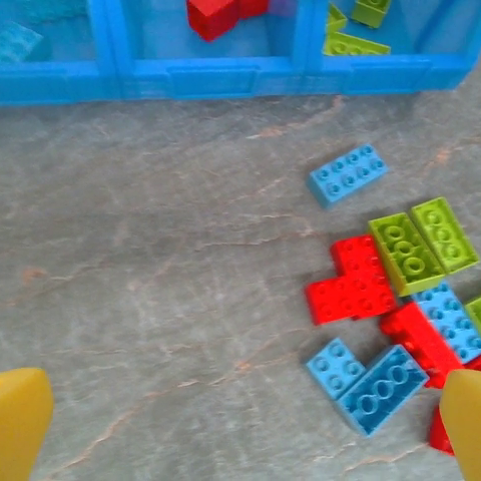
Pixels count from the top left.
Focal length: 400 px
Q1. Would the red lego near (407, 326) have to move leftward in the picture to reach its centre?
A1. yes

Q2. With y growing downward, would a filter keeping objects whose y is greater than the y of the light blue lego near (356, 169) keep the red lego near (407, 326)?
A2. yes

Q3. With a left-right mirroring error, which side of the gripper would the light blue lego near (356, 169) show up on in the camera image, right or left?
A3. left

Q4. Suppose the gripper picks items starting from the bottom of the frame and working up. Which of the light blue lego near (356, 169) or the red lego near (407, 326) does it pick first?
A4. the red lego

